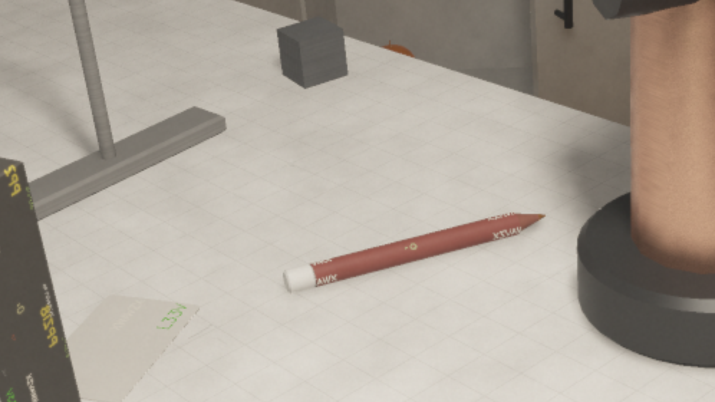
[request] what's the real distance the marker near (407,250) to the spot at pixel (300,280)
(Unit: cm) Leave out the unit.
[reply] 5.7
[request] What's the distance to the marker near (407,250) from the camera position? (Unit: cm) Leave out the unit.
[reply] 71.7
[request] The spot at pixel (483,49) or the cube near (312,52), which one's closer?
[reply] cube near (312,52)
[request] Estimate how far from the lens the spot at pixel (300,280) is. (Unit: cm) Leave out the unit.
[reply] 70.3
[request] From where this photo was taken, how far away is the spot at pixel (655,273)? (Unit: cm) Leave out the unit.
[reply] 62.6
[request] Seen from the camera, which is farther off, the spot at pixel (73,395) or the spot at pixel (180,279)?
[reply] spot at pixel (180,279)
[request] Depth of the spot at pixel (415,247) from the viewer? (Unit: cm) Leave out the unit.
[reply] 71.8
